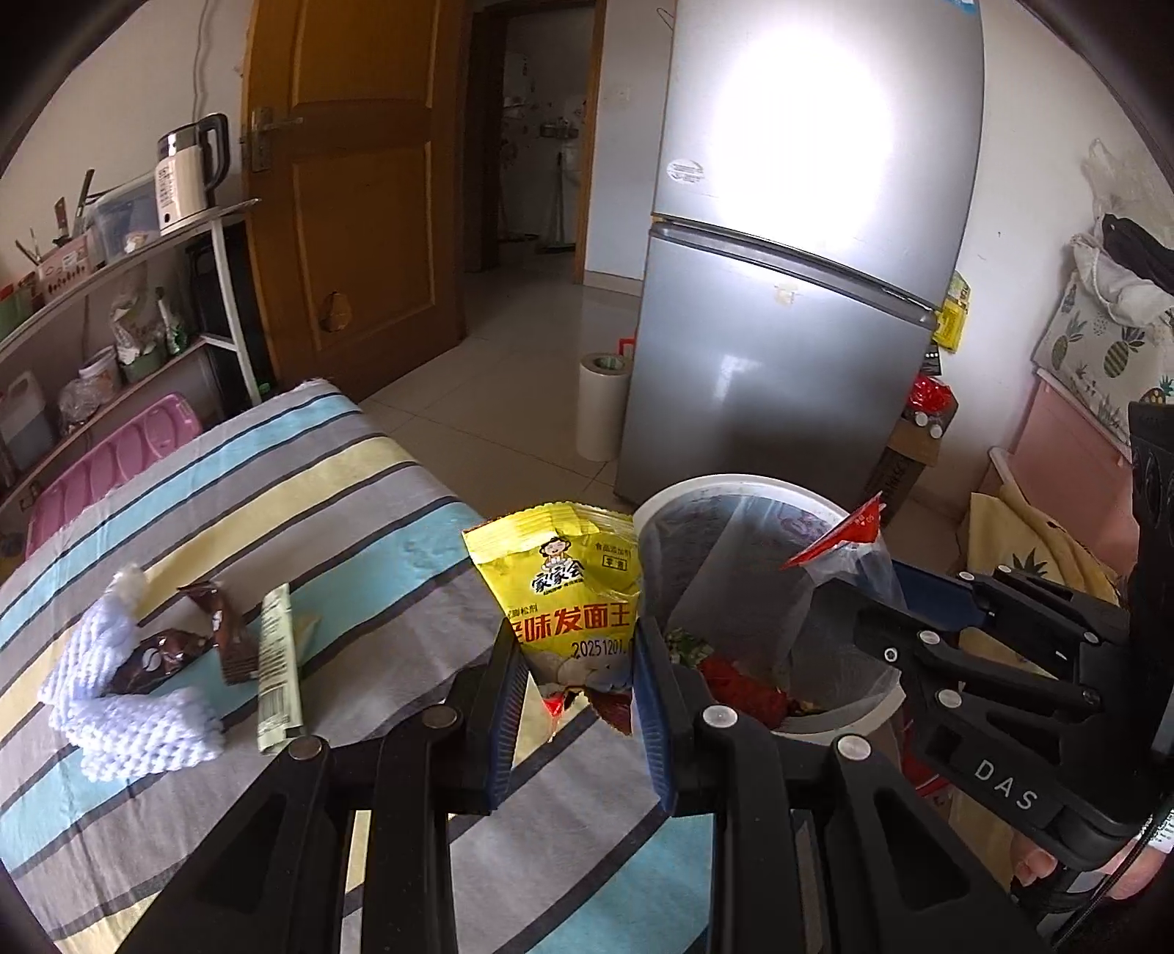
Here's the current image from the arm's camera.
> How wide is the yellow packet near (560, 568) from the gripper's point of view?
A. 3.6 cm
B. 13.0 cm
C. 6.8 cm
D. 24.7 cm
A.
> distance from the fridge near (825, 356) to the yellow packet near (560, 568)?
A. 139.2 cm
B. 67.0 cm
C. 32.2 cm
B.
